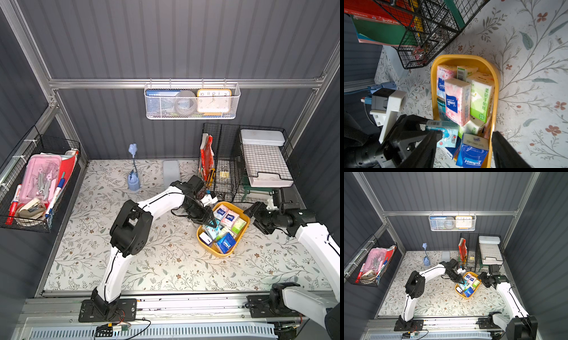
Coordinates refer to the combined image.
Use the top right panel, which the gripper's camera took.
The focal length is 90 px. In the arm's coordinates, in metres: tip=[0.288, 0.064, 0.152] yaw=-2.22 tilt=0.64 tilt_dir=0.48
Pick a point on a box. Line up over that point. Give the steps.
Box: at (496, 87)
Where the gripper would land: (502, 94)
Error right in the picture ≈ 0.006 m, ignoring height (the point only appears left of the landing spot because of the viewpoint)
Error up in the picture ≈ 0.031 m
Picture right, in the arm's axes = (cos(yaw), sin(yaw)) = (cos(-2.22), sin(-2.22)) = (-0.605, -0.797)
Picture up, in the arm's axes = (-sin(yaw), cos(yaw)) = (0.797, -0.605)
Move = error right × picture right + error up × picture up = 0.006 × (-0.605, -0.797) + 0.031 × (0.797, -0.605) = (0.021, -0.024) m
New position = tip + move = (0.288, 0.064) + (0.021, -0.024) = (0.309, 0.040) m
Length of the move = √(0.021² + (-0.024)²) = 0.032 m
Lined up already (within 0.02 m)? 0.032 ≥ 0.02, so no
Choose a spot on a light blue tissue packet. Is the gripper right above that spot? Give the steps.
Light blue tissue packet: at (447, 131)
Where the gripper would land: (502, 94)
Error right in the picture ≈ -0.089 m
Error up in the picture ≈ -0.071 m
Picture right, in the arm's axes = (cos(yaw), sin(yaw)) = (cos(-2.22), sin(-2.22)) = (-0.605, -0.797)
Picture up, in the arm's axes = (-sin(yaw), cos(yaw)) = (0.797, -0.605)
Move = error right × picture right + error up × picture up = -0.089 × (-0.605, -0.797) + (-0.071) × (0.797, -0.605) = (-0.003, 0.114) m
New position = tip + move = (0.288, 0.064) + (-0.003, 0.114) = (0.285, 0.178) m
Length of the move = √((-0.003)² + 0.114²) = 0.114 m
Lined up (within 0.02 m)? 0.114 ≥ 0.02, so no
